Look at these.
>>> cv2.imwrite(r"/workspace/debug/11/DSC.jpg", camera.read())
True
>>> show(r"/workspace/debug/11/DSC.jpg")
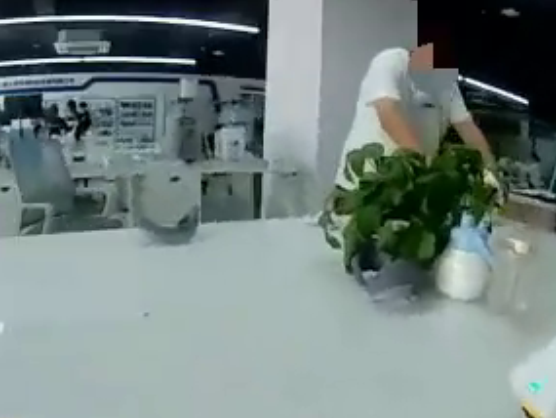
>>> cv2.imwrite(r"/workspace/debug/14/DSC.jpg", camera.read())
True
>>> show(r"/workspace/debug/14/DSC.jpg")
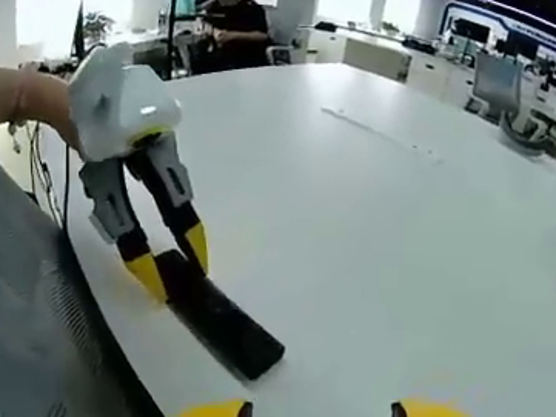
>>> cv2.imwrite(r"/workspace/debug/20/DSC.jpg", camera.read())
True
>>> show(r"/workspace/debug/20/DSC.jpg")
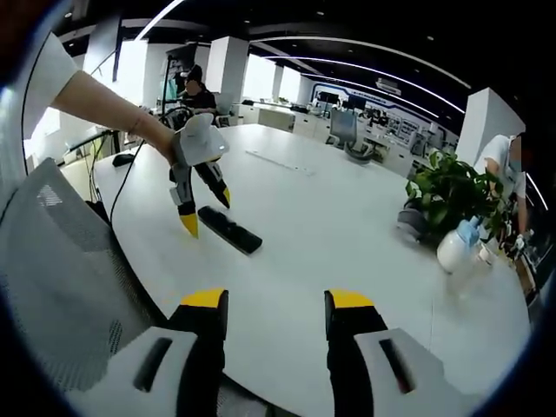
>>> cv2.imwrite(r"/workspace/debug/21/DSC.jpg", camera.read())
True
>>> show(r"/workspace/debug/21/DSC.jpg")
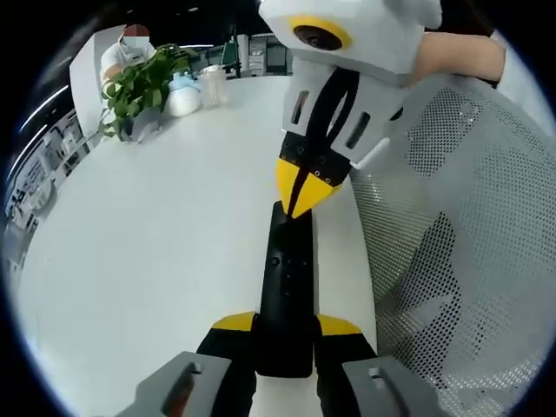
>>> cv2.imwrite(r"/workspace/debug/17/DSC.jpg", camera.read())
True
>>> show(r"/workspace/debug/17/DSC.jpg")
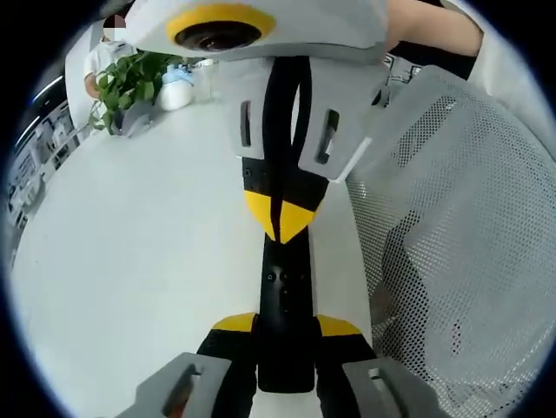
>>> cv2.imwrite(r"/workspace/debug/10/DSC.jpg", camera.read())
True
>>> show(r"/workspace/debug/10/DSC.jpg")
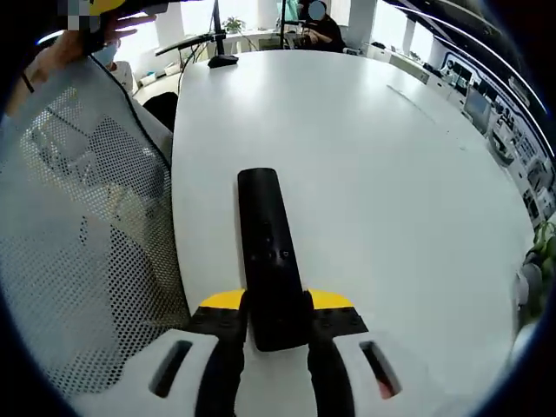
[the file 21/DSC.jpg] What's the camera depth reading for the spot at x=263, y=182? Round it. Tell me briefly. Approximately 0.2 m.
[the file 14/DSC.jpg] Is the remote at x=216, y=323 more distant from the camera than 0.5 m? No.
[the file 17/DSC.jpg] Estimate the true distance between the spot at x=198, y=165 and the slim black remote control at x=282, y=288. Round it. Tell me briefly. It comes to 0.2 m.
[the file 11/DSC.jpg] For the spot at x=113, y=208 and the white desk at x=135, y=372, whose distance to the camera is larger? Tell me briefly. The spot at x=113, y=208 is the more distant one.
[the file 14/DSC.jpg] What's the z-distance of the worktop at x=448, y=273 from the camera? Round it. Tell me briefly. It's roughly 0.3 m from the lens.
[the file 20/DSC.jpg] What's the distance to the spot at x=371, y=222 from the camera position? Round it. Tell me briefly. About 0.4 m from the camera.
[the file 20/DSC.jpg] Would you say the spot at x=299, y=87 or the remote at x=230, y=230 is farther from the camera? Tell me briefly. The spot at x=299, y=87, by depth.
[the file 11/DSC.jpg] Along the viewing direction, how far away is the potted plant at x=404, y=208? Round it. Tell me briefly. Somewhere near 0.8 m.
